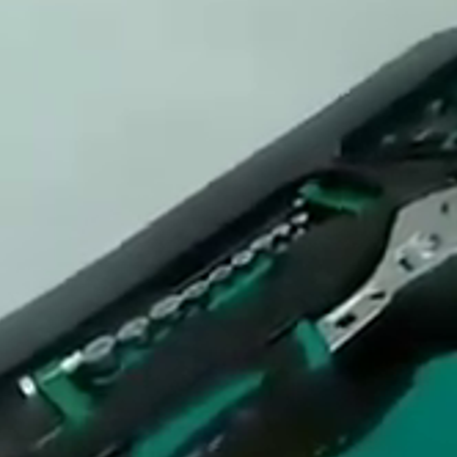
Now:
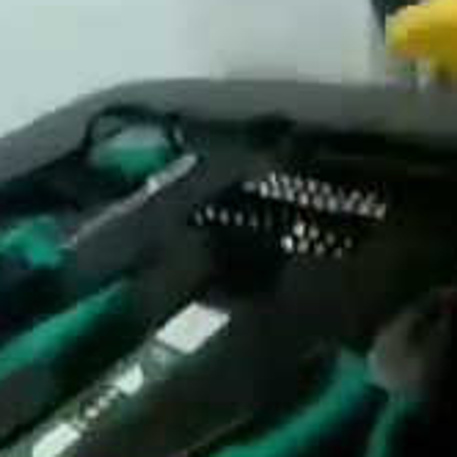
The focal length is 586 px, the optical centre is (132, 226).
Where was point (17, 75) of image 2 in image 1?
[356, 31]
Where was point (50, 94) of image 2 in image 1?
[383, 47]
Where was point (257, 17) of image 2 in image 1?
out of view
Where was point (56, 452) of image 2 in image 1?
out of view
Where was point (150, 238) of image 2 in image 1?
out of view
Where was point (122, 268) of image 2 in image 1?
out of view
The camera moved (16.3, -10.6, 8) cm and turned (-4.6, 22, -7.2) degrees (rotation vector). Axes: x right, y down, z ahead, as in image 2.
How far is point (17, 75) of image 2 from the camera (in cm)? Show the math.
Match in image 1: (356, 31)
Lens distortion: too large to triangulate
Estimated depth ≈ 58.8 cm
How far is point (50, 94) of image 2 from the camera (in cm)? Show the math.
Match in image 1: (383, 47)
Lens distortion: too large to triangulate
Estimated depth ≈ 61.8 cm
